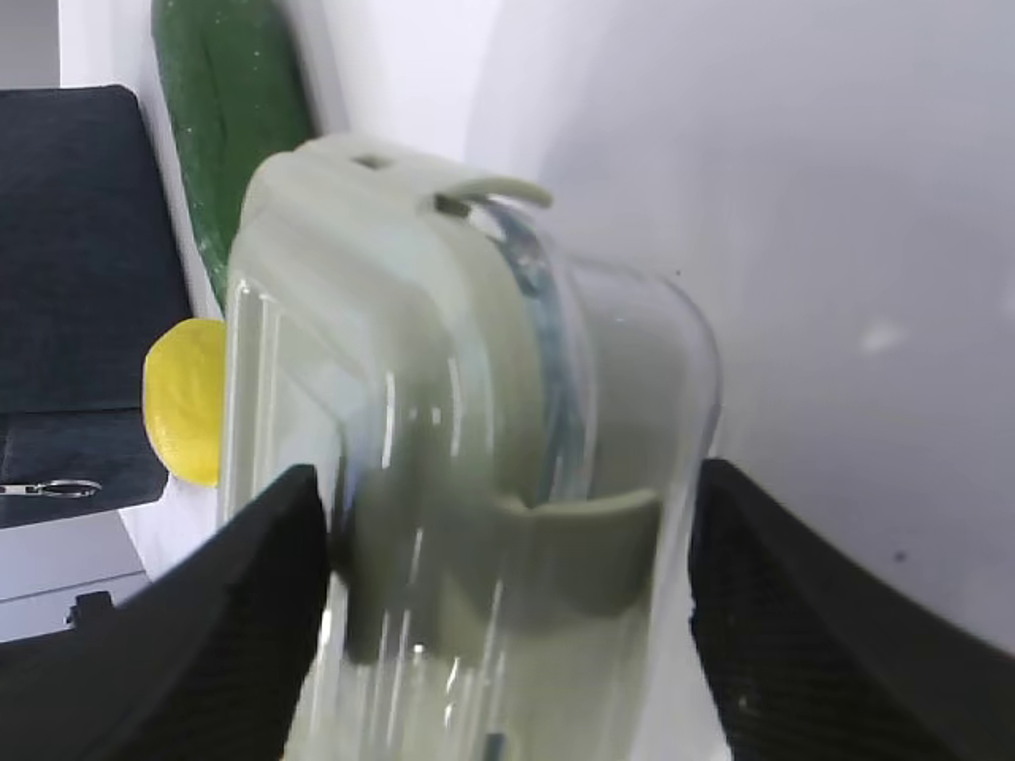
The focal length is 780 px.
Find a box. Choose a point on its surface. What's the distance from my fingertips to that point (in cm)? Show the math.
Where the fingertips would meet: at (503, 514), depth ≈ 12.1 cm
Box: at (508, 490), depth ≈ 8.8 cm
Forward = object depth - fingertip depth = 8.8 - 12.1 = -3.3 cm
Right of the fingertips ≈ 0.1 cm
Down from the fingertips ≈ -1.0 cm
Straight-line distance = √(forward² + right² + down²) = √((-3.3)² + 0.1² + (-1.0)²) = 3.4 cm
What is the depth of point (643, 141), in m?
0.15
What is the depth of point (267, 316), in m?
0.13
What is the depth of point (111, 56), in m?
0.57
